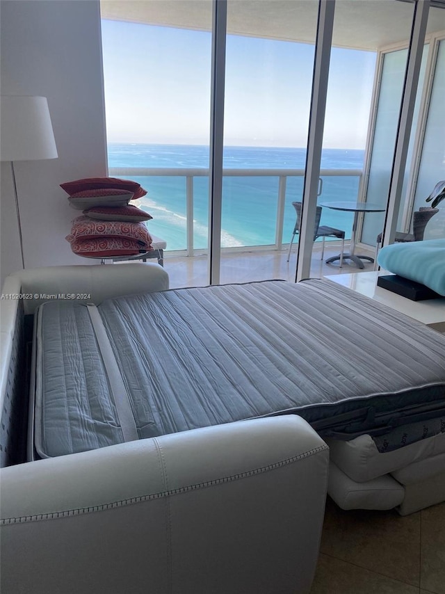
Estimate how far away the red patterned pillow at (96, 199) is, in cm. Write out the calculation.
Edge pixels: (69, 202), (133, 194)
Physical size ≈ 36.3 cm
Apparent size = √((133 - 69)² + (202 - 194)²) = 64 px
Focal length ≈ 450 px
Depth = focal length × physical size / apparent size = 450 × 36.3 / 64 = 255.2 cm
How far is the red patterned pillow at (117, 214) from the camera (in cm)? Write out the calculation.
Edge pixels: (83, 214), (149, 214)
Physical size ≈ 37.6 cm
Apparent size = 149 - 83 = 66 px
Depth = focal length × physical size / apparent size = 450 × 37.6 / 66 = 256.4 cm
